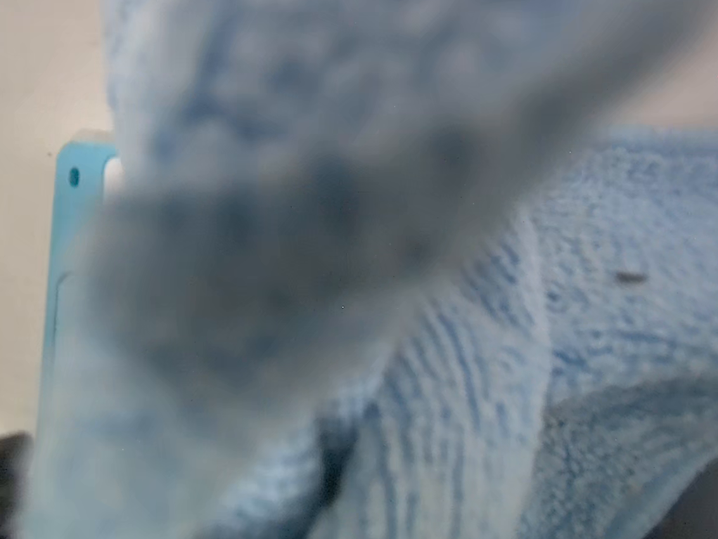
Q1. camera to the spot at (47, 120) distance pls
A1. ~10.9 cm

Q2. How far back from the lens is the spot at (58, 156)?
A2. ~10.8 cm

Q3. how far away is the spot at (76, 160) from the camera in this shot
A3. ~10.8 cm

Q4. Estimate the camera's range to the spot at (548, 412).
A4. ~8.3 cm

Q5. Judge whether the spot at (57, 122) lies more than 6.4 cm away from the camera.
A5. yes

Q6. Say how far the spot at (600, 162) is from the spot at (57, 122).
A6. ~13.3 cm

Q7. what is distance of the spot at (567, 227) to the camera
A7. ~8.8 cm

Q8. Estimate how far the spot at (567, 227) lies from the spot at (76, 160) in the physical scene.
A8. ~12.0 cm

